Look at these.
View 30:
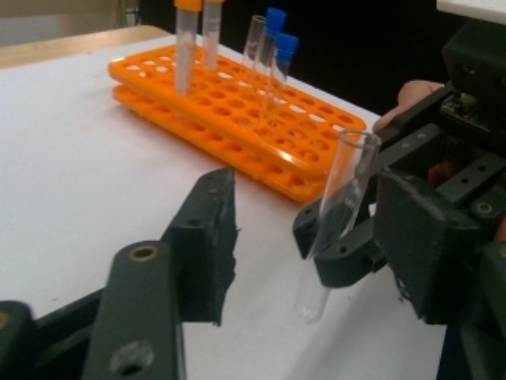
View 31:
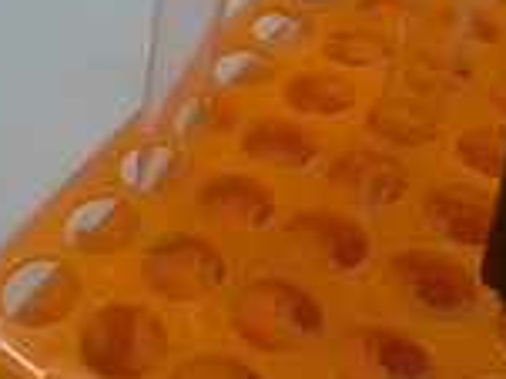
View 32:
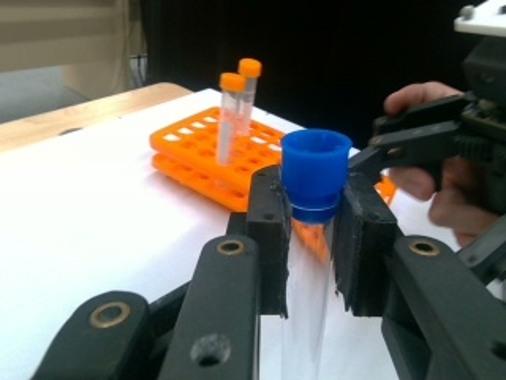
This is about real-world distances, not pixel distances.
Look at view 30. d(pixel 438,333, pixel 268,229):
14.5 cm
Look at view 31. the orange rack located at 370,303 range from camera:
15.9 cm
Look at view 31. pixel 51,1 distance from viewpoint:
31.7 cm
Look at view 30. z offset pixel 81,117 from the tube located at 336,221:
21.2 cm
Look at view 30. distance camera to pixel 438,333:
23.3 cm
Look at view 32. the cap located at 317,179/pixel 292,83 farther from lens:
Pixel 292,83
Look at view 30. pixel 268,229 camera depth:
28.1 cm
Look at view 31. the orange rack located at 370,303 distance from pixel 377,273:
0.8 cm
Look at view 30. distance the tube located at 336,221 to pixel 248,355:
11.3 cm
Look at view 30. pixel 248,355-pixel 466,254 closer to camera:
Pixel 466,254
